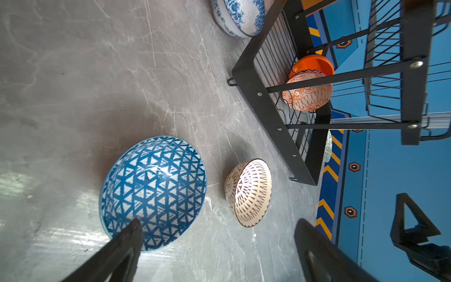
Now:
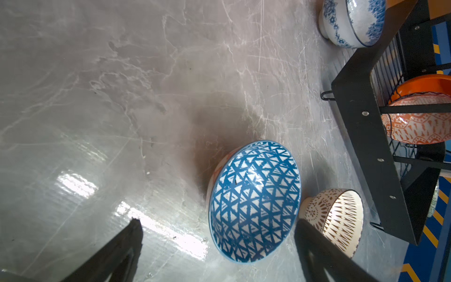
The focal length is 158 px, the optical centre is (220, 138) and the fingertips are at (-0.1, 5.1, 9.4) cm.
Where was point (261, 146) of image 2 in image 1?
[157, 141]
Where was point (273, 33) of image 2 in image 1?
[164, 27]
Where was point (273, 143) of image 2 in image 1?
[165, 137]
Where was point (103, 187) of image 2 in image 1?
out of view
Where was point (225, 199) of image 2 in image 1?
[138, 197]
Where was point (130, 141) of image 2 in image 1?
out of view
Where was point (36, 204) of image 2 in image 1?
out of view
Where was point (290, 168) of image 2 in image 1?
[193, 154]
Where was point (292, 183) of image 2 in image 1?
[198, 167]
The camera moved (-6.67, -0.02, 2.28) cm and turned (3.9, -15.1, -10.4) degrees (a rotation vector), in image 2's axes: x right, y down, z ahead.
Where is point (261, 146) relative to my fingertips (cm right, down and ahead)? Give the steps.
In image 1: (157, 141)
Lens distortion: small
With the camera's turn undone = (157, 141) rotated by (-3.9, 15.1, 10.4) degrees = (201, 144)
Shift in x = 201 - 261 = -60 px
Pixels from centre = 201 - 220 = -19 px
Depth = (focal length * move right - pixels from centre * move ahead) / shift = (158 * (-6.67) - (-19) * 2.28) / (-60) = (-1053.86 - (-43.32)) / (-60) = -1010.54 / (-60) = 16.8 cm
Right of the camera = (x - centre x) * depth / focal length = (261 - 220) * 16.8 / 158 = 4.4 cm
Down from the camera = (y - centre y) * depth / focal length = (146 - 138) * 16.8 / 158 = 0.9 cm
Offset = (right, down, depth) - fingertips = (4.4, 0.9, 16.8) - (-0.1, 5.1, 9.4) = (4.5, -4.2, 7.4) cm
Between the fingers? no
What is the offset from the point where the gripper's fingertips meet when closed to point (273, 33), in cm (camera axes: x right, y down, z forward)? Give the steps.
In image 1: (164, 27)
Lens distortion: small
With the camera's turn undone = (164, 27) rotated by (-3.9, 15.1, 10.4) degrees = (227, 42)
Shift in x = 227 - 273 = -46 px
Pixels from centre = 227 - 220 = 7 px
Depth = (focal length * move right - pixels from centre * move ahead) / shift = (158 * (-6.67) - 7 * 2.28) / (-46) = (-1053.86 - 15.96) / (-46) = -1069.82 / (-46) = 23.3 cm
Right of the camera: about 7.9 cm
Down from the camera: about -14.5 cm
Offset = (right, down, depth) - fingertips = (7.9, -14.5, 23.3) - (-0.1, 5.1, 9.4) = (8.0, -19.6, 13.9) cm
Between the fingers? no
